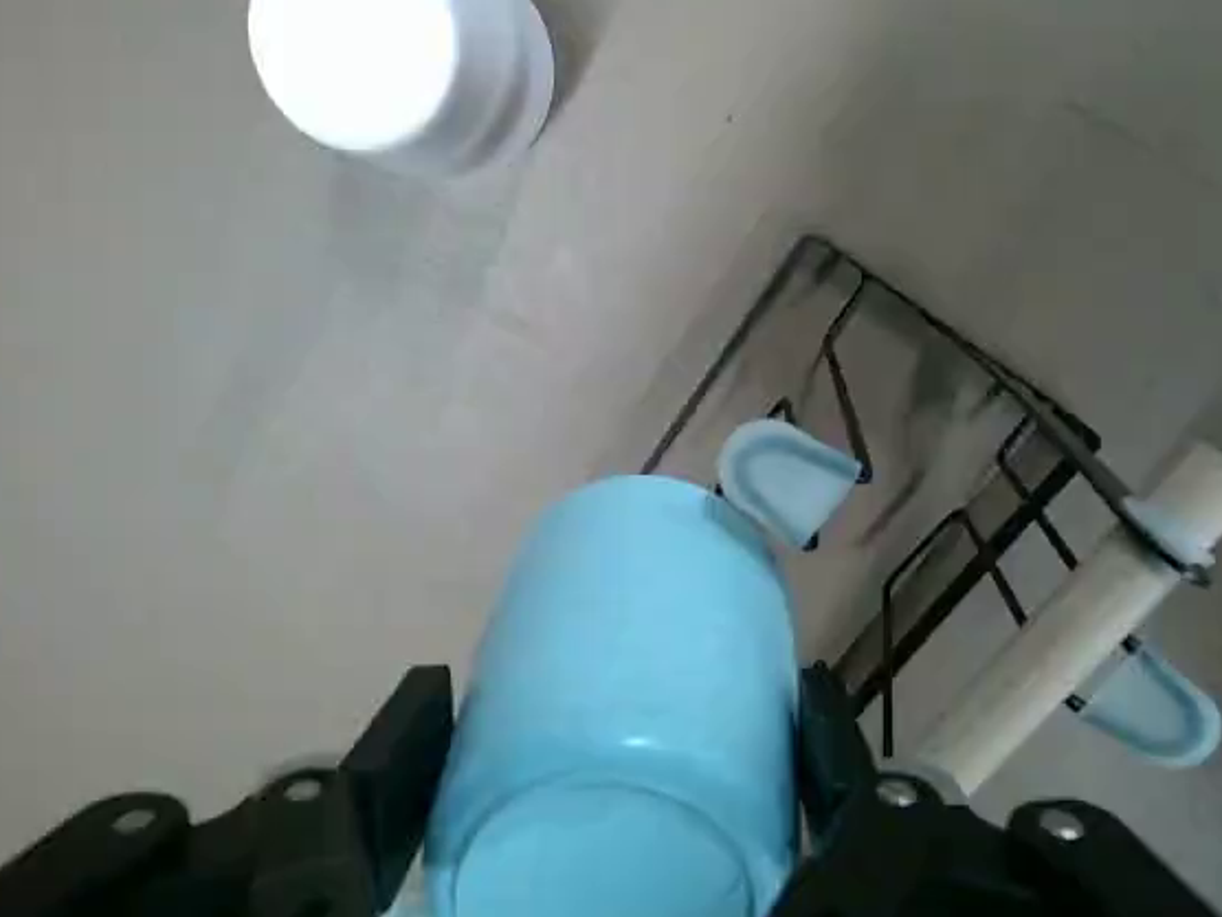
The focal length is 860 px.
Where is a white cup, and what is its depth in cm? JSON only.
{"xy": [398, 49], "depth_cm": 21.9}
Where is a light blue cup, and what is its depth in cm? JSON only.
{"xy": [618, 799], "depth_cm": 11.8}
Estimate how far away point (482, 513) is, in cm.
34.5
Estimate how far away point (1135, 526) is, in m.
0.146
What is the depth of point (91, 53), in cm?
30.4
